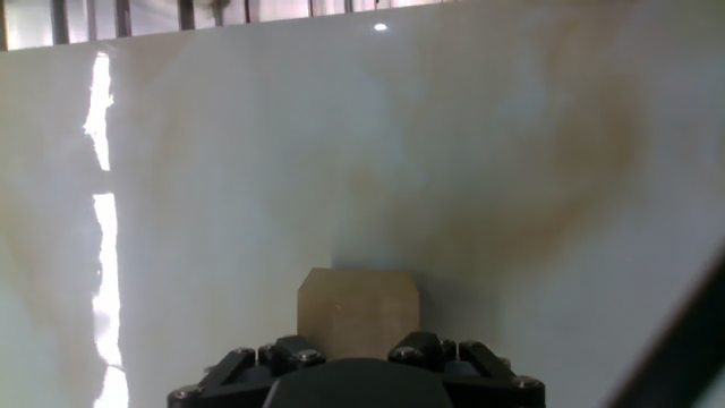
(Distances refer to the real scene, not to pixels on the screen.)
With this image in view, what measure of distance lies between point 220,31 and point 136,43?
52 millimetres

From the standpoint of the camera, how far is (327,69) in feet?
1.006

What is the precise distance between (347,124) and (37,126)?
0.190 metres

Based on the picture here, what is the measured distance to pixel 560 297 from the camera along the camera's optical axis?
1.002 ft

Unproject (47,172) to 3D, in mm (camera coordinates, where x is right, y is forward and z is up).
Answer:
(-196, 316, 16)

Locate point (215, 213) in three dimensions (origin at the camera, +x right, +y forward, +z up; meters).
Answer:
(-0.092, 0.313, -0.009)

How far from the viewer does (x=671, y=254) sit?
0.989 ft

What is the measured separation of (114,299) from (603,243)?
29.7cm

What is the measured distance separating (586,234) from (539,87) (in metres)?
0.090

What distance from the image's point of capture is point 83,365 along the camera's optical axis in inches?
12.60

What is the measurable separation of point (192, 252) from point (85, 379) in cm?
10.5

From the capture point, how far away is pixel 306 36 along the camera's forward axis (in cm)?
30.7

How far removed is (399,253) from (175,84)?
170 millimetres

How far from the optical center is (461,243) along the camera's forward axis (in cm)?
30.7

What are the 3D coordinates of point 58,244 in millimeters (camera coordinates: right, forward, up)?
(-190, 318, -28)

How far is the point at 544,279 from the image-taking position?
1.003 feet

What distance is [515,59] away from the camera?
0.990ft

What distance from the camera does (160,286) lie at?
316mm
